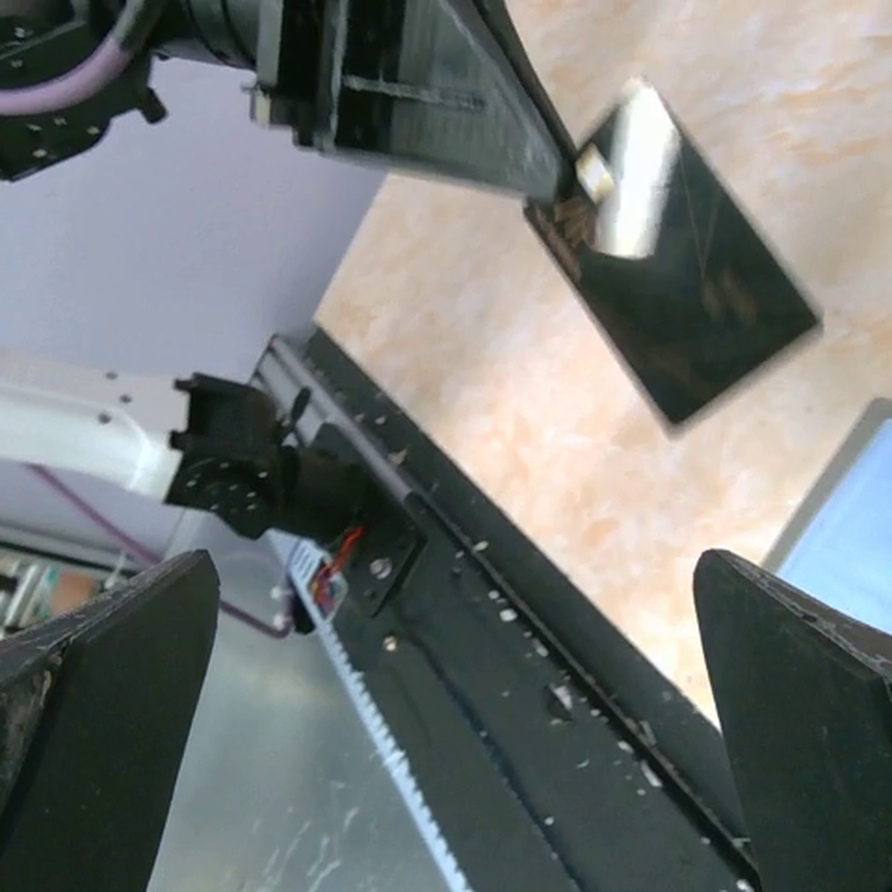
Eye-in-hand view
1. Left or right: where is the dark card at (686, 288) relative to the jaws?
The side of the gripper that the dark card at (686, 288) is on is the right.
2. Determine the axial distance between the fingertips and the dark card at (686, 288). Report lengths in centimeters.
The approach-axis offset between the TCP and the dark card at (686, 288) is 9.3cm.
